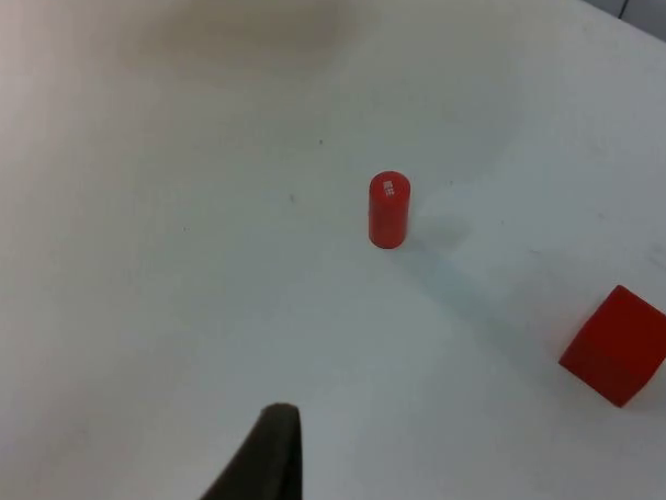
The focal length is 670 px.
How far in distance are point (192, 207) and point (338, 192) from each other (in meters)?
0.119

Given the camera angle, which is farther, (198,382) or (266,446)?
(198,382)

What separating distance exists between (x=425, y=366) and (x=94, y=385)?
9.11 inches

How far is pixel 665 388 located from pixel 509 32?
348 mm

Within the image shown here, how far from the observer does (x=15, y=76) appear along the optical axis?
625 millimetres

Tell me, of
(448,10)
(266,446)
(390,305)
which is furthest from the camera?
(448,10)

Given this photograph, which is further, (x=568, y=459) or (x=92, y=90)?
(x=92, y=90)

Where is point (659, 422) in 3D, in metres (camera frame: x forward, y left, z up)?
(0.439, -0.213, -0.113)

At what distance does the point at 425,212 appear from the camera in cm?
53.1

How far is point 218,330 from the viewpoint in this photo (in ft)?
1.594

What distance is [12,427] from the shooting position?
0.455 meters

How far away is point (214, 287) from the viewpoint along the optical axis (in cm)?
50.4

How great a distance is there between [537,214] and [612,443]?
18.0 centimetres

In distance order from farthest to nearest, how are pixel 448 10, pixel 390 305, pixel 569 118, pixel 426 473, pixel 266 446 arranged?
1. pixel 448 10
2. pixel 569 118
3. pixel 390 305
4. pixel 426 473
5. pixel 266 446

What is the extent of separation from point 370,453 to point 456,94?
0.322 metres

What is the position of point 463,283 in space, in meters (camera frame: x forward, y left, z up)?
(0.497, -0.097, -0.025)

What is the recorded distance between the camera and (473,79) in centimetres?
60.0

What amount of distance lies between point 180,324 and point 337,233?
138 mm

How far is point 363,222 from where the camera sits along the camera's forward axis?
52.9cm

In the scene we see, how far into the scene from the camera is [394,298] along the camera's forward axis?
493mm

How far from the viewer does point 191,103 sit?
23.61 inches

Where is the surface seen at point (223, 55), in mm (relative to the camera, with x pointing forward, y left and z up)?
(629, 102, 181)

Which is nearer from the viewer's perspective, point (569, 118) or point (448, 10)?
point (569, 118)
